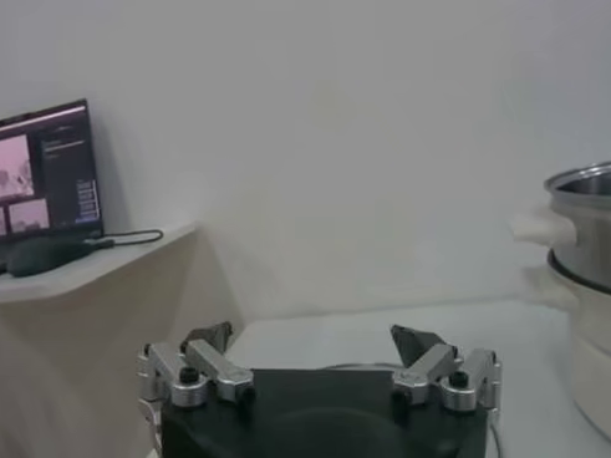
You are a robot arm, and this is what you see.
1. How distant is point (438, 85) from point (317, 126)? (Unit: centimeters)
20.1 centimeters.
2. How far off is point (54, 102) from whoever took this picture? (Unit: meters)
0.803 meters.
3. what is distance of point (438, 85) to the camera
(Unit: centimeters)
64.4 centimeters.
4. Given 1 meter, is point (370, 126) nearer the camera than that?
Yes.
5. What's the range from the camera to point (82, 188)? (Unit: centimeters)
77.4 centimeters.
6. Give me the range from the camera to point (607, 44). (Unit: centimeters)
58.6 centimeters.
